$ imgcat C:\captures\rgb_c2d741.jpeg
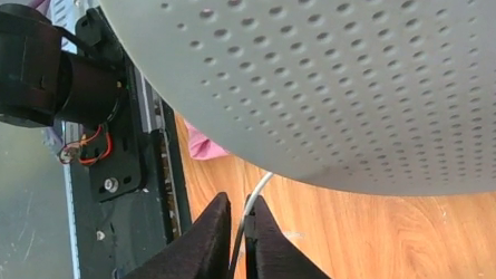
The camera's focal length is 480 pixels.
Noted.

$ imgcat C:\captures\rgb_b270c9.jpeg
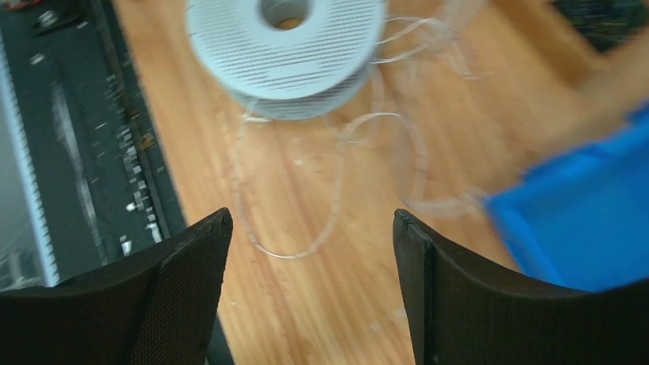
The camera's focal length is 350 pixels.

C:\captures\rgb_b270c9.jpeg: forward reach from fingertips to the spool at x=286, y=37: 9.4 inches
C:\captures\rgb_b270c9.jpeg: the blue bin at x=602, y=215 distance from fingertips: 14.3 inches
